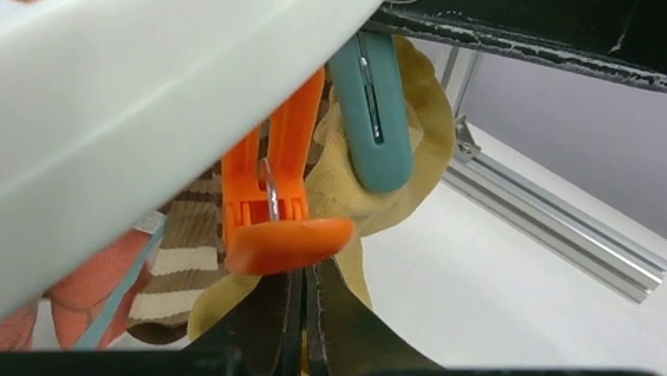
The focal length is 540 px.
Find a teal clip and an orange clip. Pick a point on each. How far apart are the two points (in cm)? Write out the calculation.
Teal clip: pixel (366, 76), depth ≈ 12.1 cm
Orange clip: pixel (271, 235), depth ≈ 10.4 cm
Offset in the image plane ≈ 4.0 cm
Depth offset = 12.1 − 10.4 = 1.7 cm
Total distance = √(offset in the image plane² + depth offset²) = √(4.0² + 1.7²) = 4.3 cm
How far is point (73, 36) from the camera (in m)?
0.042
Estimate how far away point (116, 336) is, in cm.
36.6
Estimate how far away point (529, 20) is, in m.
0.113
